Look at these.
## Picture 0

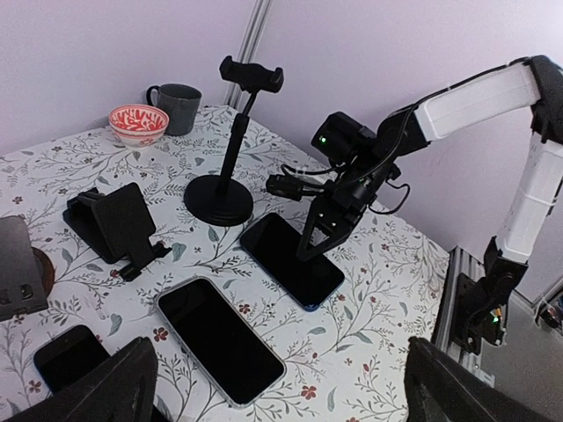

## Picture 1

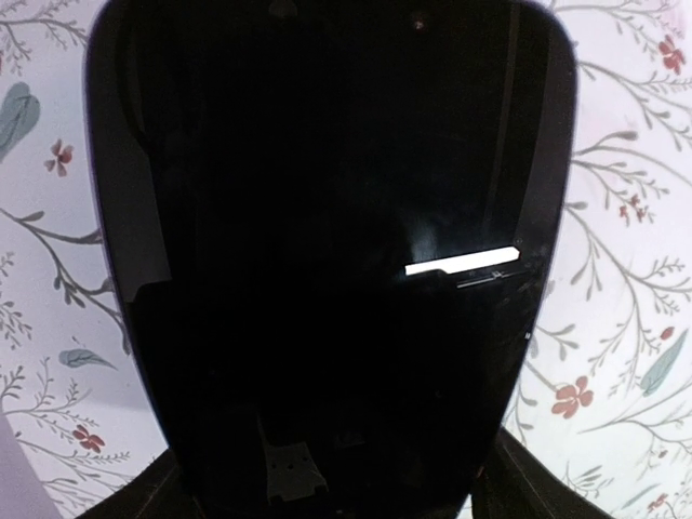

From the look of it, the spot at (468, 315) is 9.6 centimetres from the camera.
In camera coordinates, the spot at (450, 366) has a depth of 9.8 centimetres.
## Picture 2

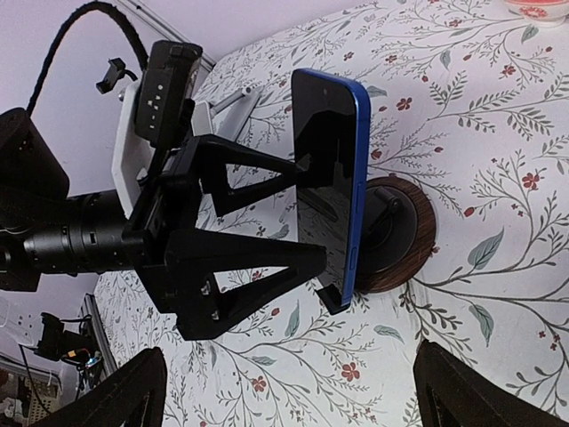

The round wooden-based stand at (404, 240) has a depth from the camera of 19.7 centimetres.
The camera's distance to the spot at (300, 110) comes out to 17.3 centimetres.
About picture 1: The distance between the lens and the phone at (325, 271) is 9.0 centimetres.
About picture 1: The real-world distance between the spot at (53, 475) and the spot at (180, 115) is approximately 16.8 centimetres.
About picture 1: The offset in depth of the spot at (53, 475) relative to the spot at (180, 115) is 3.1 centimetres.
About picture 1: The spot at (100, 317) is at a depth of 9.4 centimetres.
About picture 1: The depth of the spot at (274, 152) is 8.4 centimetres.
